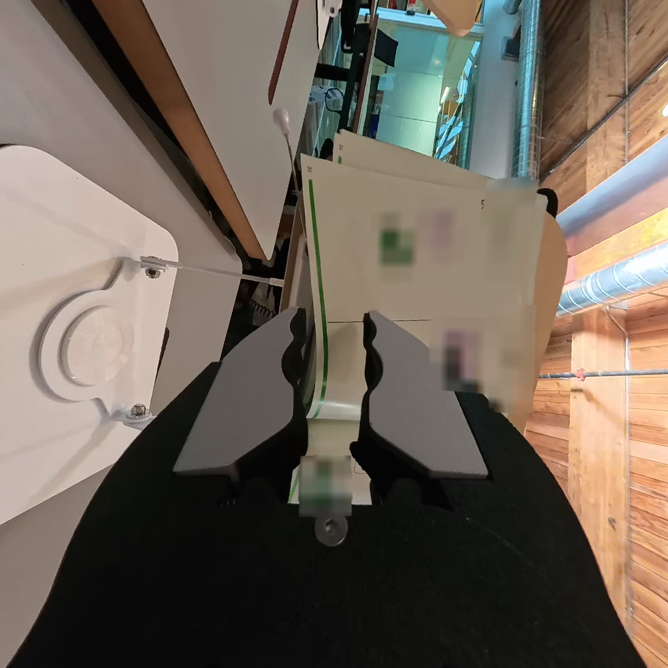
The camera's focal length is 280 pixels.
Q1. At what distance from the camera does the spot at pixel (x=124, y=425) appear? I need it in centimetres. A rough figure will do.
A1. 27 cm or so.

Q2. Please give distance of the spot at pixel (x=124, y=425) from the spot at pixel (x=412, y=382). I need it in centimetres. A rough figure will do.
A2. Around 30 cm, point to point.

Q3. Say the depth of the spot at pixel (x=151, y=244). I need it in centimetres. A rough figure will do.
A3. Maybe 26 cm.

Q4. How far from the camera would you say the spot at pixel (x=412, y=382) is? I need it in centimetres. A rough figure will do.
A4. 9 cm, roughly.

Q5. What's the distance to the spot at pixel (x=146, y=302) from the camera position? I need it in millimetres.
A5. Its depth is about 264 mm.

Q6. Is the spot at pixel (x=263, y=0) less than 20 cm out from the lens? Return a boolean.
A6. False

